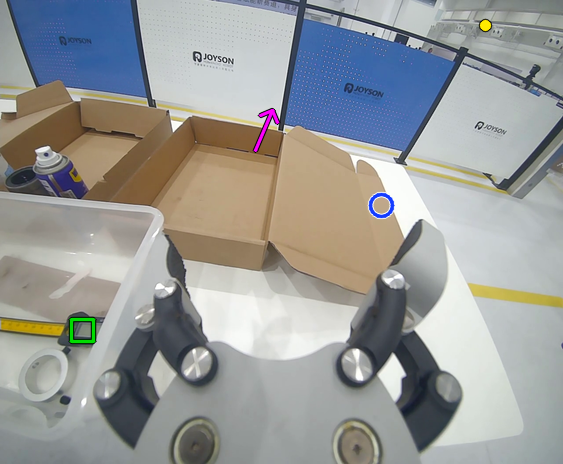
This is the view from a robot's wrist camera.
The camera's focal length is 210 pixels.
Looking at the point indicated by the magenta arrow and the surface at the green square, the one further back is the point indicated by the magenta arrow.
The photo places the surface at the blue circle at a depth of 1.5 ft.
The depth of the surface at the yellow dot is 6.3 ft.
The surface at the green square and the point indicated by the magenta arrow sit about 8.0 ft from each other.
